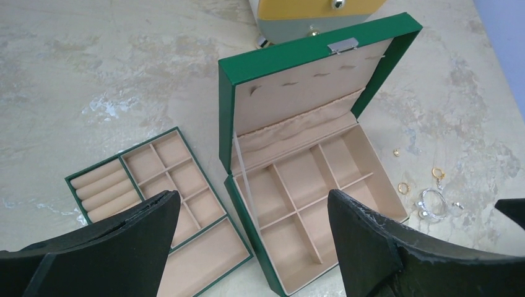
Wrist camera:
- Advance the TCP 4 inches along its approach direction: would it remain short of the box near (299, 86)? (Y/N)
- Y
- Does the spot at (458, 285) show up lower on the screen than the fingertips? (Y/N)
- Y
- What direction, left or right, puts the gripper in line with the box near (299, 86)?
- right
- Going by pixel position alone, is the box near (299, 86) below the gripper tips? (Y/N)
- N
